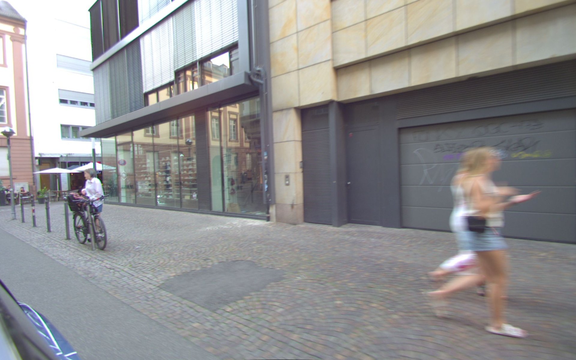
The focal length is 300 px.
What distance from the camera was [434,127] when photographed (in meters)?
6.51

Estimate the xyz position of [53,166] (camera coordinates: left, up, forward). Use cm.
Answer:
(1963, 107, 2550)

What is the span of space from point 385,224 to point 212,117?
6934mm

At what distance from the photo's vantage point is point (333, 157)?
7.48 meters

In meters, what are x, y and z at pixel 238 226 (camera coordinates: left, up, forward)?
(1.26, -1.27, 8.30)

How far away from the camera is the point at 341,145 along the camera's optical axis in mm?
7683

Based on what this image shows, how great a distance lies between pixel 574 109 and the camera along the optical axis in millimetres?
5085

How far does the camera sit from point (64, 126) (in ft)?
82.9

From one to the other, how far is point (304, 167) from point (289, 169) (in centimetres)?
39

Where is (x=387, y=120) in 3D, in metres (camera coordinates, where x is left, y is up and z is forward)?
(-2.44, 1.35, 7.03)

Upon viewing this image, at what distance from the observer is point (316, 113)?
798cm

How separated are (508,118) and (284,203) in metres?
5.32

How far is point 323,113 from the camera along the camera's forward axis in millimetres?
7855

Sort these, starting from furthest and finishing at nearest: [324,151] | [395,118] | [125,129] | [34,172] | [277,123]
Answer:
[34,172]
[125,129]
[277,123]
[324,151]
[395,118]

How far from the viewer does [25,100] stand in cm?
2330

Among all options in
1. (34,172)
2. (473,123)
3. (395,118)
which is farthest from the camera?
(34,172)

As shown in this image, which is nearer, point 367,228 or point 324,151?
point 367,228

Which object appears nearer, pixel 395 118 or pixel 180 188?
pixel 395 118

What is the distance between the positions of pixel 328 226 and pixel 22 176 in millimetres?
26267

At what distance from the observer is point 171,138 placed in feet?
107

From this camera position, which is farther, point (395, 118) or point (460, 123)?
point (395, 118)

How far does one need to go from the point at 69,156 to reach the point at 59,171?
3.70 metres

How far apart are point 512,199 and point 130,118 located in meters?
13.7
